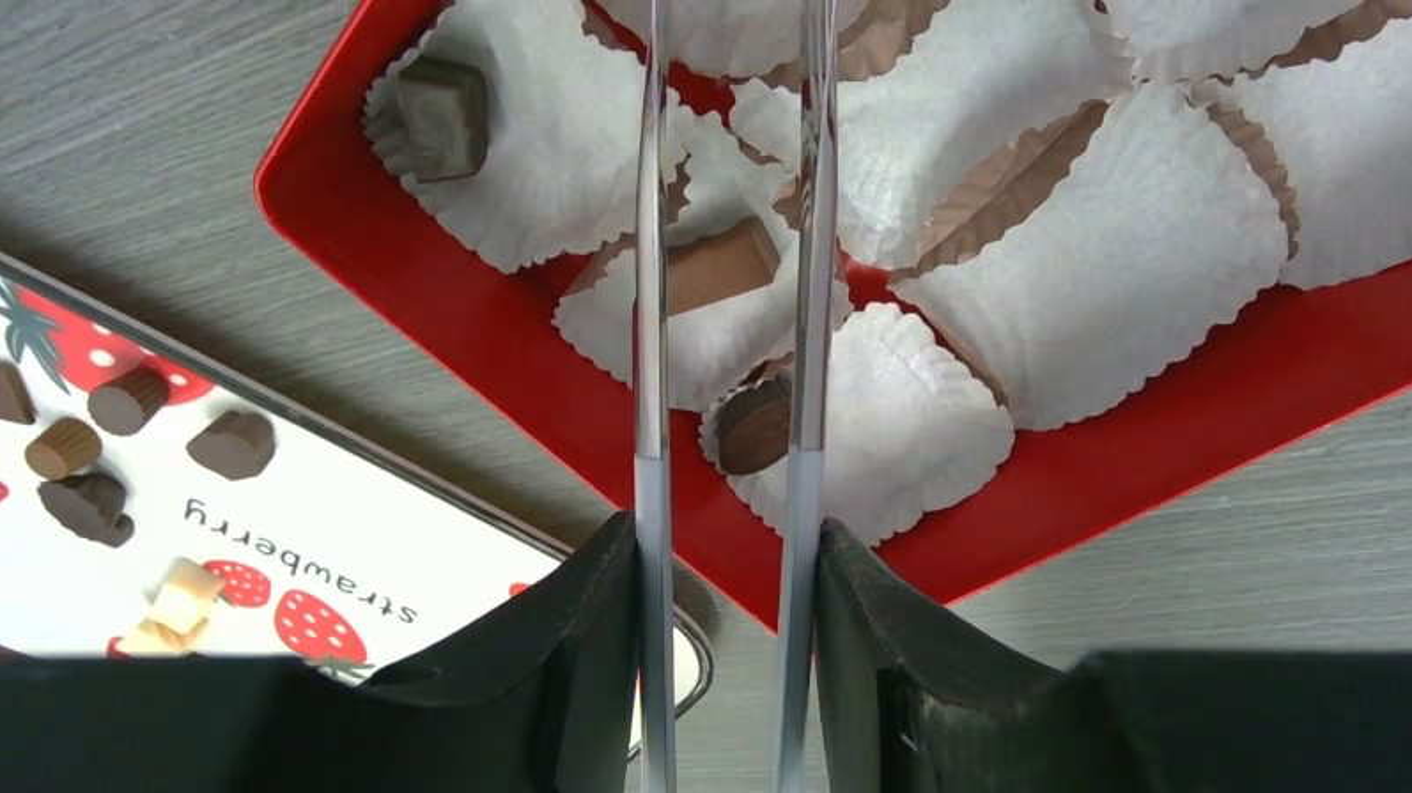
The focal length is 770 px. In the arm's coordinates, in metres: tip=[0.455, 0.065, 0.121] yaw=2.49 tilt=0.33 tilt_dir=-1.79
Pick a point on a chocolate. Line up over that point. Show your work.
Chocolate: at (443, 87)
Where the gripper would land: (777, 311)
Offset right in the image ≈ -0.081 m
Offset up in the image ≈ 0.067 m
Image right, in the arm's axes = (cos(yaw), sin(yaw)) = (cos(2.49), sin(2.49)) = (-0.795, 0.606)
Image up, in the arm's axes = (-sin(yaw), cos(yaw)) = (-0.606, -0.795)
Move = offset right * image right + offset up * image up = -0.081 * (-0.795, 0.606) + 0.067 * (-0.606, -0.795) = (0.024, -0.102) m
Target = tip + move = (0.455, 0.065) + (0.024, -0.102) = (0.479, -0.037) m
Distance to move = sqrt(0.024^2 + (-0.102)^2) = 0.105 m
Lined up before moving (within 0.02 m)? 0.105 >= 0.02, so no
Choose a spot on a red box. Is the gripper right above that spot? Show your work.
Red box: at (1326, 349)
Where the gripper would land: (777, 311)
Offset right in the image ≈ 0.133 m
Offset up in the image ≈ 0.016 m, after correcting for the viewing angle (in raw pixels, the point is below the landing spot)
Image right, in the arm's axes = (cos(yaw), sin(yaw)) = (cos(2.49), sin(2.49)) = (-0.795, 0.606)
Image up, in the arm's axes = (-sin(yaw), cos(yaw)) = (-0.606, -0.795)
Move = offset right * image right + offset up * image up = 0.133 * (-0.795, 0.606) + 0.016 * (-0.606, -0.795) = (-0.115, 0.068) m
Target = tip + move = (0.455, 0.065) + (-0.115, 0.068) = (0.340, 0.133) m
Distance to move = sqrt((-0.115)^2 + 0.068^2) = 0.134 m
Lined up (within 0.02 m)? 0.134 >= 0.02, so no
